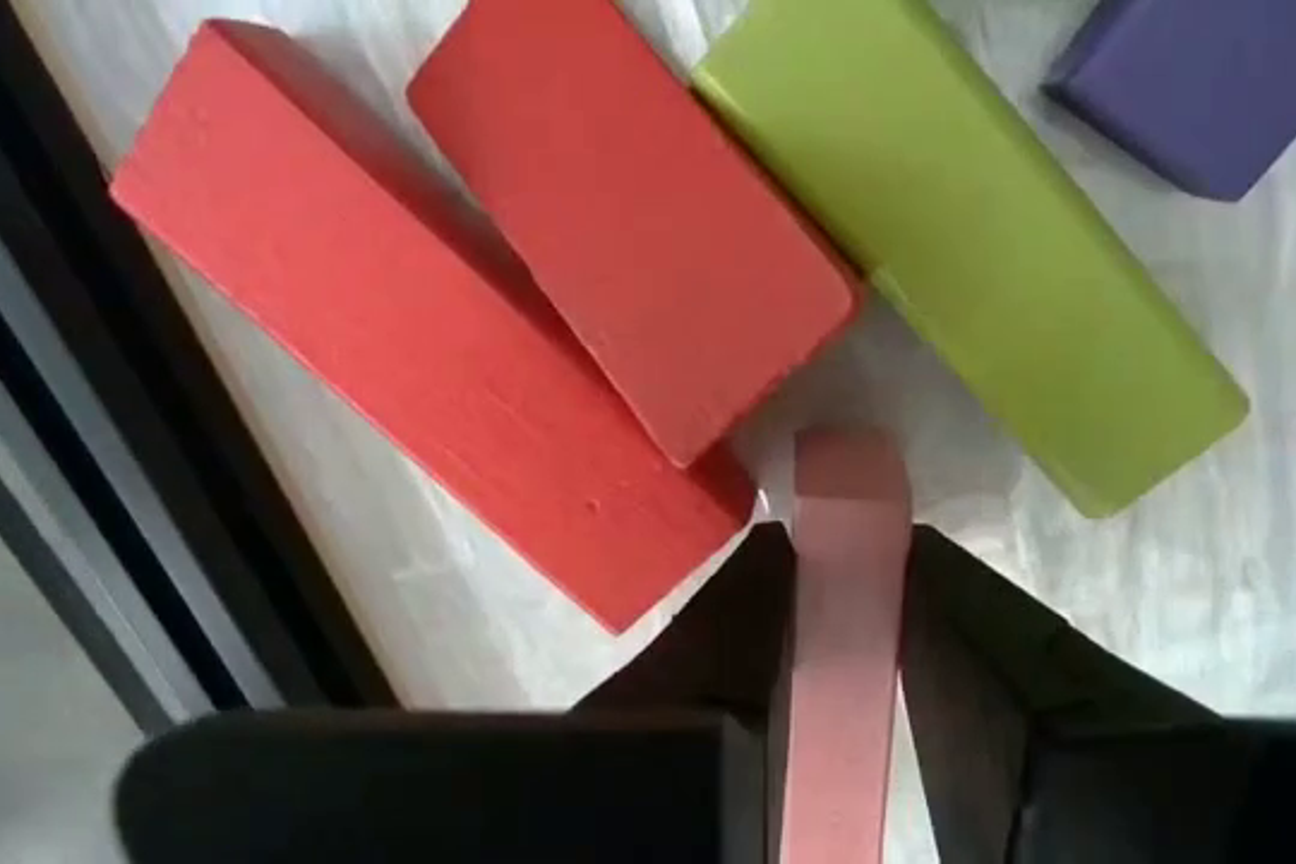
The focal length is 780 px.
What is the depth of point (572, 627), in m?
0.134
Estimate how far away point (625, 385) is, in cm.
9.0
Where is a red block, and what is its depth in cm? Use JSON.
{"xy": [277, 183], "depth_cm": 9.3}
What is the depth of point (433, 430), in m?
0.102
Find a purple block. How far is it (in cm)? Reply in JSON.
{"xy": [1198, 80], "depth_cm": 8.3}
